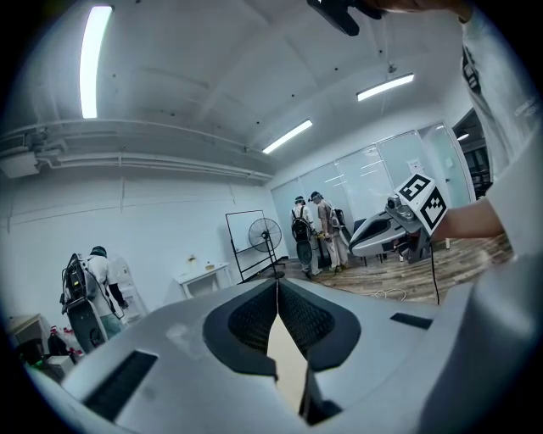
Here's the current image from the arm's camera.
(1) What's the depth to pixel x=235, y=245?
Solution: roughly 2.65m
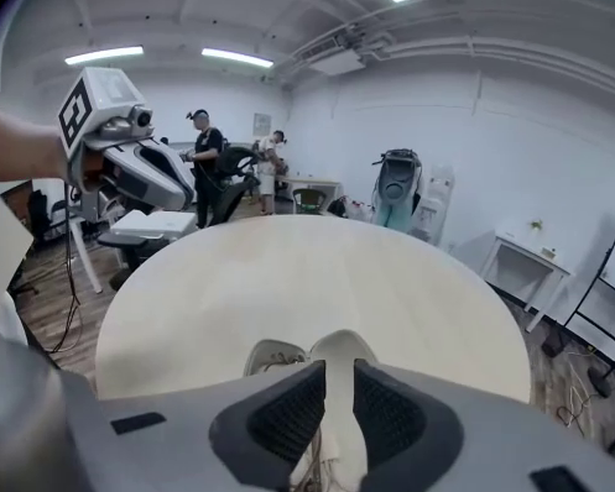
(2) What's the depth to pixel x=438, y=202?
Solution: roughly 1.90m
